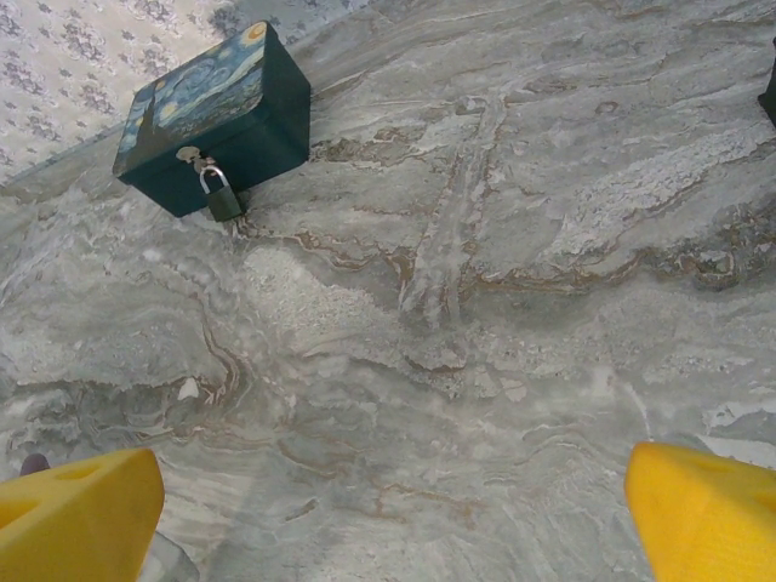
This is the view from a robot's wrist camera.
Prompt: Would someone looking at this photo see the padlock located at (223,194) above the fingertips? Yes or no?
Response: Yes.

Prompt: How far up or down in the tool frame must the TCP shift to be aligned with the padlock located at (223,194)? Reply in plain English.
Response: For the arm to point straight at the padlock located at (223,194), its up/down shift in the end effector's frame is 33 mm down.

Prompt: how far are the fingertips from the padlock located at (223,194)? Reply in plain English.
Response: Measured from the fingertips, the padlock located at (223,194) is 394 mm away.

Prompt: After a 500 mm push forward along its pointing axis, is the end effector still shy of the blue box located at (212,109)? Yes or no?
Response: No

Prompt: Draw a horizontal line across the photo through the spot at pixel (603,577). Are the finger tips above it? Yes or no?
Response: Yes.

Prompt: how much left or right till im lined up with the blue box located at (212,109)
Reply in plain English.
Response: For the fingers to line up with the blue box located at (212,109), the hand should shift 153 mm left.

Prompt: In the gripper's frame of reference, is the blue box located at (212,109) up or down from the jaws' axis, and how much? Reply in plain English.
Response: From the hand camera's perspective, the blue box located at (212,109) is offset from the gripper centerline by 41 mm up.

